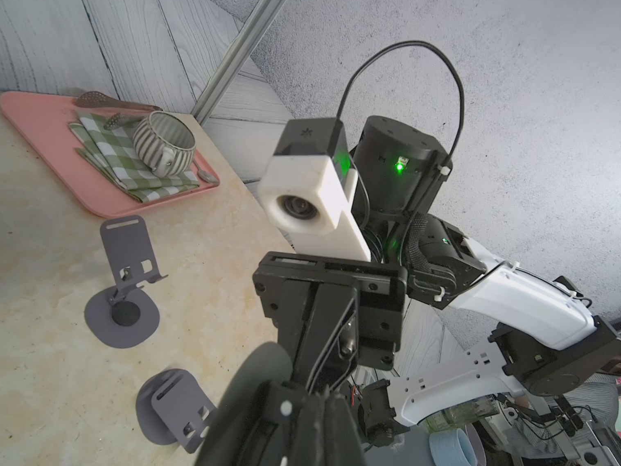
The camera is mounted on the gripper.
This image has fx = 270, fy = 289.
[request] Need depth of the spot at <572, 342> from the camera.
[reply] 30.5 cm
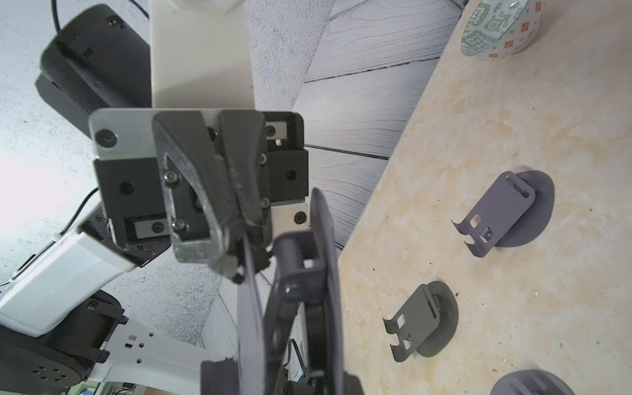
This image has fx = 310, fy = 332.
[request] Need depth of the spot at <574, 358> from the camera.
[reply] 21.1 cm
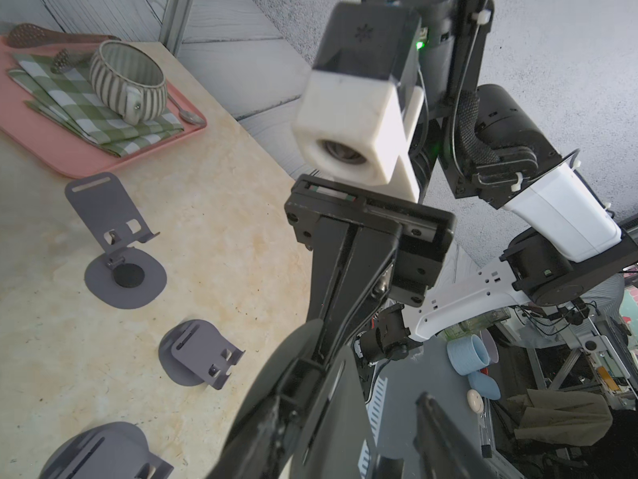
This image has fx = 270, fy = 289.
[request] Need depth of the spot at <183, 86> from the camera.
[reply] 65.3 cm
